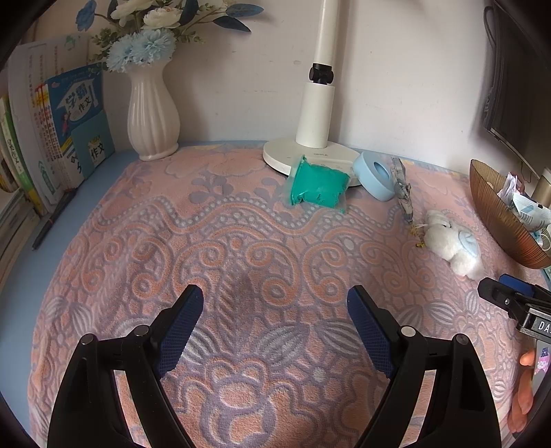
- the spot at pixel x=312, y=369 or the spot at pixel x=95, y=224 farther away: the spot at pixel x=95, y=224
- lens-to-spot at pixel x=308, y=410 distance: 9 centimetres
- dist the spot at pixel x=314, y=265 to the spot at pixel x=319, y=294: 3 centimetres
